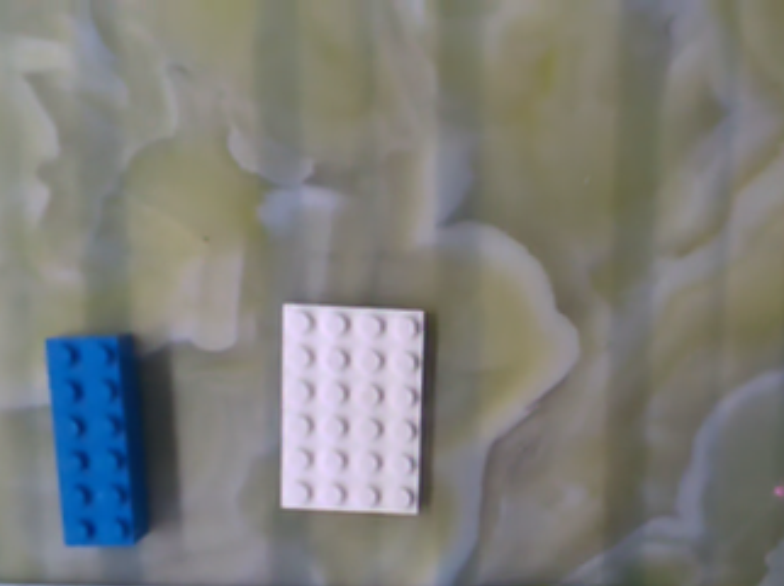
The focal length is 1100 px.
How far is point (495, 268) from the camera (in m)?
0.251
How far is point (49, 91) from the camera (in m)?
0.244
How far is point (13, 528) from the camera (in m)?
0.261
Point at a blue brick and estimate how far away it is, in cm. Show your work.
Location: (96, 399)
Opposite edges: (89, 337), (109, 546)
Apparent size = sqrt((109 - 89)^2 + (546 - 337)^2) = 210 px
Actual size: about 4.7 cm
Depth = focal length * actual size / apparent size = 1100 * 4.7 / 210 = 24.6 cm
